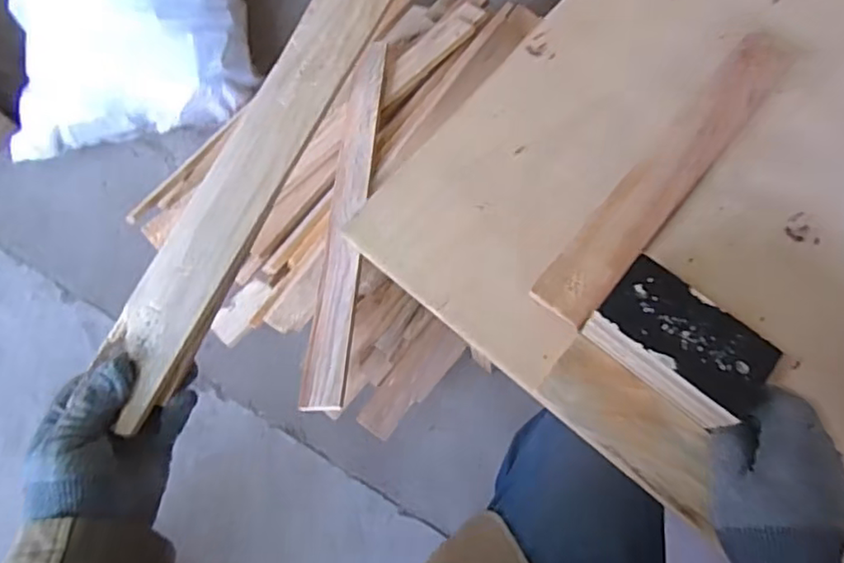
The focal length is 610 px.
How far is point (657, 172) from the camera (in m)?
0.543
